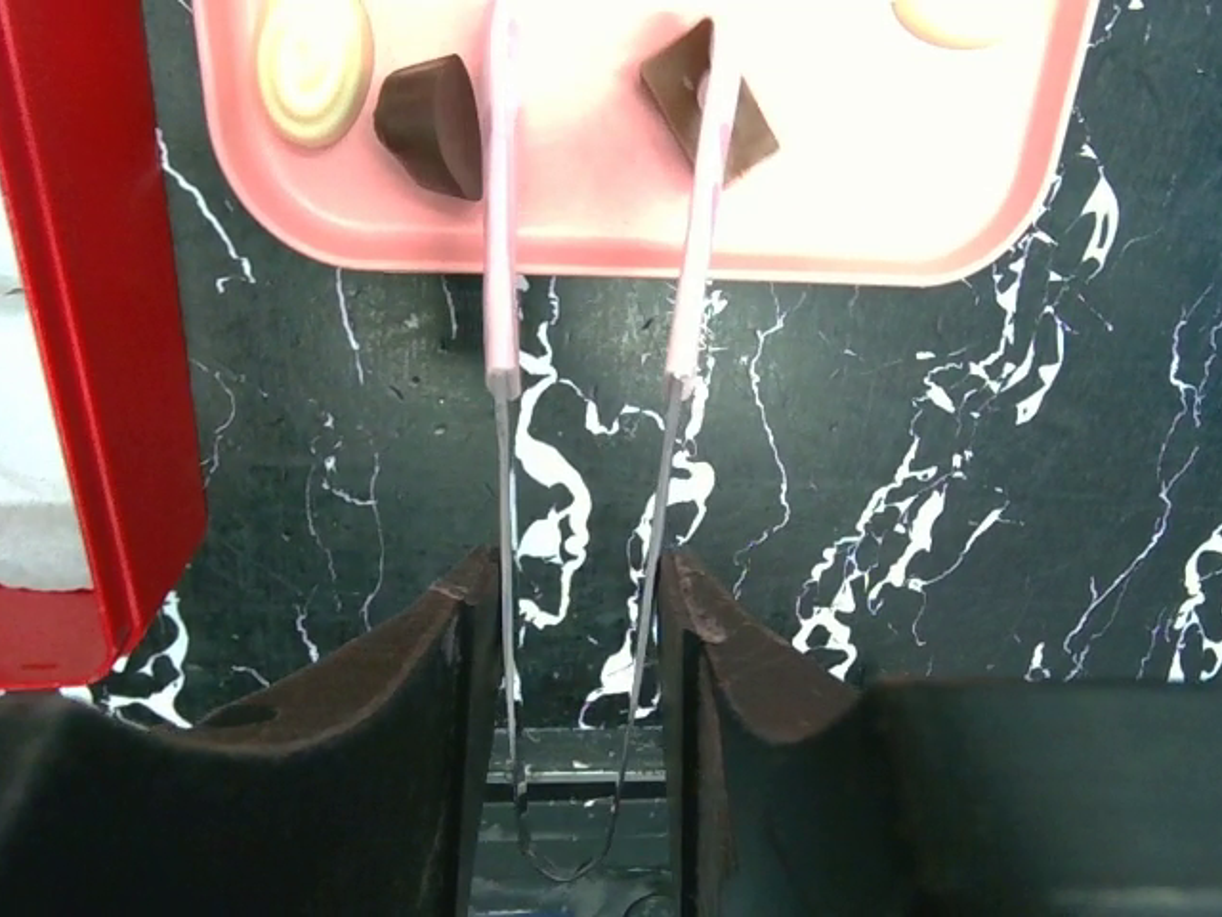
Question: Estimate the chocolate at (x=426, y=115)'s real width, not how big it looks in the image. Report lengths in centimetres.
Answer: 2.5

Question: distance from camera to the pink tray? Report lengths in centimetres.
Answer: 23.5

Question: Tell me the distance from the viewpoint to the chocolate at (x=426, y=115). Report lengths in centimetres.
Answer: 18.7

